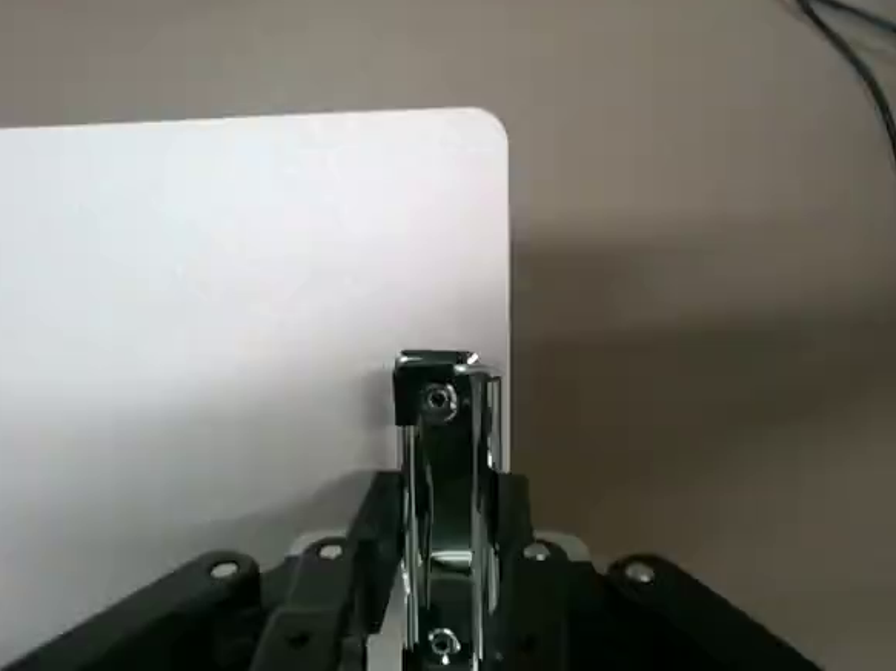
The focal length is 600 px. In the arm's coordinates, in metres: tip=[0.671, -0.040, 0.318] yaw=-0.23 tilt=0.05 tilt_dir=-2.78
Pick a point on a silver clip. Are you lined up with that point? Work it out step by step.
Silver clip: at (449, 525)
Spot straight below the gripper: (452, 504)
Error right in the image: about 0.001 m
Error up in the image: about 0.001 m
Image right, in the arm's axes = (cos(yaw), sin(yaw)) = (cos(-0.23), sin(-0.23)) = (0.974, -0.228)
Image up, in the arm's axes = (-sin(yaw), cos(yaw)) = (0.228, 0.974)
Move = error right * image right + error up * image up = 0.001 * (0.974, -0.228) + 0.001 * (0.228, 0.974) = (0.001, 0.001) m
Goal = tip + move = (0.671, -0.040) + (0.001, 0.001) = (0.672, -0.039) m
Length of the move = sqrt(0.001^2 + 0.001^2) = 0.001 m
Lined up (within 0.02 m)? 0.001 < 0.02, so yes
